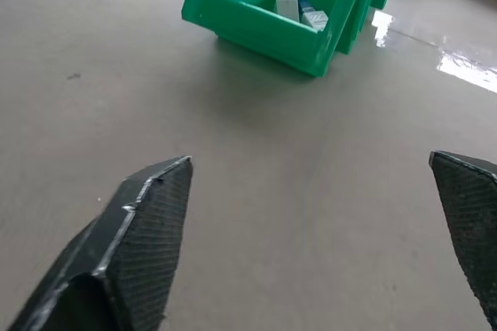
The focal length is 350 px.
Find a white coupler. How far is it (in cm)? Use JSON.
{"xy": [289, 9], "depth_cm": 29.5}
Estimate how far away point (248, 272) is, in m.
0.173
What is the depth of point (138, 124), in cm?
23.3
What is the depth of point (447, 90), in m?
0.285
